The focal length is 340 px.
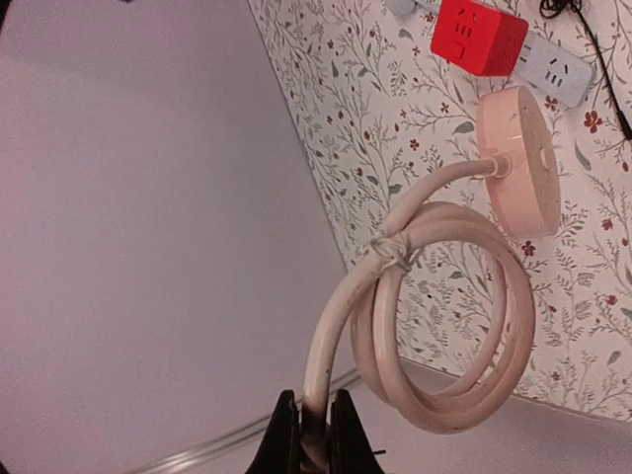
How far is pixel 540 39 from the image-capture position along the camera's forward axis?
212 mm

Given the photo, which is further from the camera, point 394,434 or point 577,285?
point 394,434

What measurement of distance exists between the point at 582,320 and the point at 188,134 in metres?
0.723

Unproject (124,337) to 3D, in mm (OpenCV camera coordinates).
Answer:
(-366, 204, 562)

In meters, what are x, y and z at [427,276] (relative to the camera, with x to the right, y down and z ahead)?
(0.182, 0.072, 0.518)

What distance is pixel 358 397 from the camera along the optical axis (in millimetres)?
662

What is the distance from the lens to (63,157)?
531mm

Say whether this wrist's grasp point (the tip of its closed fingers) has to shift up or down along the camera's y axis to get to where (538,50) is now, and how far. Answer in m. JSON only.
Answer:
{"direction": "up", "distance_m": 0.210}

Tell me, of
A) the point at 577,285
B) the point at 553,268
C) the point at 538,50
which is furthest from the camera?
the point at 553,268

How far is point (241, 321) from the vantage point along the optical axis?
65.7 cm

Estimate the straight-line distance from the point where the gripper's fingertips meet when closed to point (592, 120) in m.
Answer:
0.320

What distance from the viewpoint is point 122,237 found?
0.576 meters

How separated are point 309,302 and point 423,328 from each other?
0.835ft

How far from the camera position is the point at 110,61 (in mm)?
571

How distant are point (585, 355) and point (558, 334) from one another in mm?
45

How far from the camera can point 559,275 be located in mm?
302

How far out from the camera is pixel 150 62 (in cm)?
60.7

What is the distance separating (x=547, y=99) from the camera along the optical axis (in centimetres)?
25.2

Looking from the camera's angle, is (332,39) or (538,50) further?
(332,39)

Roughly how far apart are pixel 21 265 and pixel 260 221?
0.511m

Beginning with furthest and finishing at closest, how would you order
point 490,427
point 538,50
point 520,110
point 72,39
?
point 72,39 > point 490,427 > point 538,50 > point 520,110

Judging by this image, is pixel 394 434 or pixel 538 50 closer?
pixel 538 50

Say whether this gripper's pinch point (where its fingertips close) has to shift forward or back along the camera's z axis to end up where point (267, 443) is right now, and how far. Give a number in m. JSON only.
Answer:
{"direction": "back", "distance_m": 0.027}

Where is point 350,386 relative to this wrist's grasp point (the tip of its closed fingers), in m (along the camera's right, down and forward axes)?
(0.083, 0.299, 0.617)

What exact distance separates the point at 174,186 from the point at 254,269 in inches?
9.15

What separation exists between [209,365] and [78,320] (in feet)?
0.922

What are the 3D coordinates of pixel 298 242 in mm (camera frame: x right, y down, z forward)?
(-31, 22, 717)
